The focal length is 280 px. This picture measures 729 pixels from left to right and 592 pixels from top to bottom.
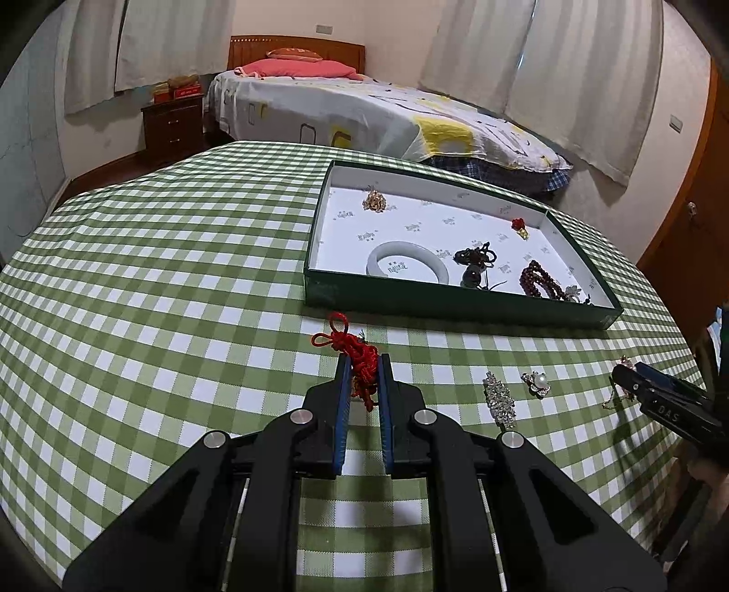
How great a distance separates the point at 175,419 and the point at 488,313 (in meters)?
0.22

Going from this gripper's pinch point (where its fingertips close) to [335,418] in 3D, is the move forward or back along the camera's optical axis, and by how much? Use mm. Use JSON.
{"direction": "back", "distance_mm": 55}

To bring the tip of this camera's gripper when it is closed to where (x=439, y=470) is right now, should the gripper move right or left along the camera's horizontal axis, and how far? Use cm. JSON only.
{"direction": "right", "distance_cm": 1.7}

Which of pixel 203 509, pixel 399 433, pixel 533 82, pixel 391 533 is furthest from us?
pixel 533 82

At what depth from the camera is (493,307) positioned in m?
0.20

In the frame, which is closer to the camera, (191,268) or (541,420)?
(541,420)

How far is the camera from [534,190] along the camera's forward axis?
1146 millimetres

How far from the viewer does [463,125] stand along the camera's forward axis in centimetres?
59.8

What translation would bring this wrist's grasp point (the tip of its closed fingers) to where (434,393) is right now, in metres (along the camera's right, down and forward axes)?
(0.044, 0.027, 0.032)

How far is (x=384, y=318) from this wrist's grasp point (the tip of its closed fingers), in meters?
0.07

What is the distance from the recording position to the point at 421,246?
0.27 meters

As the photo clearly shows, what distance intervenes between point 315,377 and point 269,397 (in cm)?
3.0

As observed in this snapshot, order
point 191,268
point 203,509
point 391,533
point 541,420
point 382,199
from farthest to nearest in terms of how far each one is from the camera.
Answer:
point 382,199 → point 191,268 → point 541,420 → point 391,533 → point 203,509

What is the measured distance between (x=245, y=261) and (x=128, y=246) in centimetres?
14.0

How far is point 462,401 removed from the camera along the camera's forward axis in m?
0.16

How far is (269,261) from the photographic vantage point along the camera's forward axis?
221mm

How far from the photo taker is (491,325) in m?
0.21

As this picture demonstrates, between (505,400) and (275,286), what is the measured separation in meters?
0.18

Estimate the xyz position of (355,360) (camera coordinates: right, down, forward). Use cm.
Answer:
(-0.4, 2.8, 11.7)

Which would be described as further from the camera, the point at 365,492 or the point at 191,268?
the point at 191,268

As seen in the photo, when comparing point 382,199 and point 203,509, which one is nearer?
point 203,509

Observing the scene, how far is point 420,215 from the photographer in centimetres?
31.6

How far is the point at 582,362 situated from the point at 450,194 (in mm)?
263

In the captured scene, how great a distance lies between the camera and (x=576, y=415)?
15.8cm

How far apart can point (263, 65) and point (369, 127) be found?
5.502 feet

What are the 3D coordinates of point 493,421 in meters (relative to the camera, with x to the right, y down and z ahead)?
(0.082, 0.082, 0.152)

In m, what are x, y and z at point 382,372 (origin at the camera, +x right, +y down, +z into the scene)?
(0.007, 0.030, 0.104)
